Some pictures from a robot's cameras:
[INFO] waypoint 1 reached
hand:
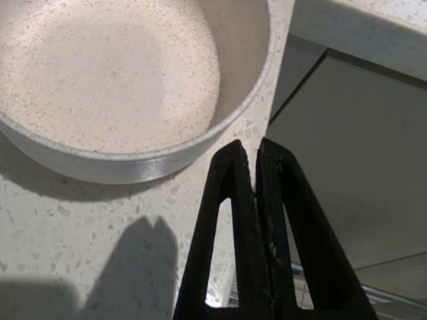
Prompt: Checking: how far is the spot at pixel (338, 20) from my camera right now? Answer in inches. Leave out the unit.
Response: 10.3

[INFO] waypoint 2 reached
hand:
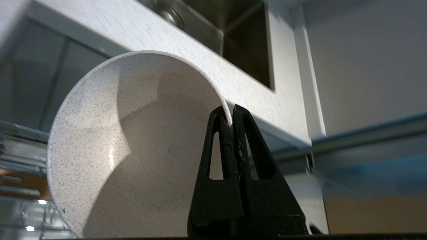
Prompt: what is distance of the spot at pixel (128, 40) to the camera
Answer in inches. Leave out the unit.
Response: 13.2

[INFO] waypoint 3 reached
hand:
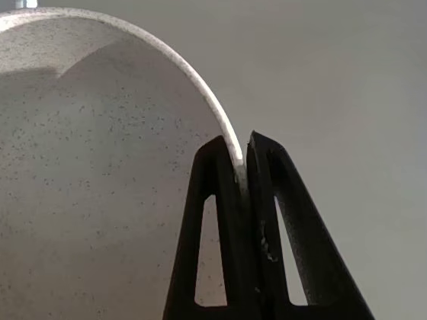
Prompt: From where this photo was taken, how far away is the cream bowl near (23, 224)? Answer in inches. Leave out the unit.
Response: 7.0

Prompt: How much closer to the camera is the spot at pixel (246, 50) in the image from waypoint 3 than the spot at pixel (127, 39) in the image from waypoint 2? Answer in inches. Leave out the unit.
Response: 2.3

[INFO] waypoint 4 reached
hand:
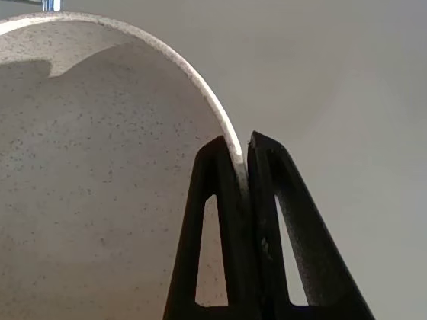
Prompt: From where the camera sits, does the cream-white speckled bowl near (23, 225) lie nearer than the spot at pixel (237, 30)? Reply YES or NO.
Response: YES

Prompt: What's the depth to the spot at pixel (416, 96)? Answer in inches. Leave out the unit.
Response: 9.8

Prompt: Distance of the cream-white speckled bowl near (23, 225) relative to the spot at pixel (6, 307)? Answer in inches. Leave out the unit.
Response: 1.2

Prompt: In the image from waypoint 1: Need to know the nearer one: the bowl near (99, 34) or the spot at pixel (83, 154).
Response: spot at pixel (83, 154)

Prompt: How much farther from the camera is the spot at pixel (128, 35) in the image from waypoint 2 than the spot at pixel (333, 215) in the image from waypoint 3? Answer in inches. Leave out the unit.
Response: 2.2

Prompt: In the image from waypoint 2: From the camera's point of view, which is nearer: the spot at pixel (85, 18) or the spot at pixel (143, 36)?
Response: spot at pixel (85, 18)

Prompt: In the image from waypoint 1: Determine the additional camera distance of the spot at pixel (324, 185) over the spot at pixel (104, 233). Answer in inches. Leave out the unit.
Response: 13.0

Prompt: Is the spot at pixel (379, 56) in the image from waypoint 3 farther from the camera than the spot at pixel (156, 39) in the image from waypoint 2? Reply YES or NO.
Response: NO

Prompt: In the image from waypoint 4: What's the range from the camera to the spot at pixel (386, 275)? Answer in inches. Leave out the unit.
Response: 10.9

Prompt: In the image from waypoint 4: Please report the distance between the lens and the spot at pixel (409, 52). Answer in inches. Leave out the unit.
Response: 9.7

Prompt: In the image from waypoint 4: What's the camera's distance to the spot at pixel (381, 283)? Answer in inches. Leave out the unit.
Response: 10.9

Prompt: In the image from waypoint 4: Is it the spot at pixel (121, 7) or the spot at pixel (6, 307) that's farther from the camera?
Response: spot at pixel (121, 7)

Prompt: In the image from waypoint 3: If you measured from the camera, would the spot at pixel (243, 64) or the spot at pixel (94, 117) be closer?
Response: spot at pixel (94, 117)

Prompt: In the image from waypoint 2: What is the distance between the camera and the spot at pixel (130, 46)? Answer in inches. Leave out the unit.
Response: 13.1

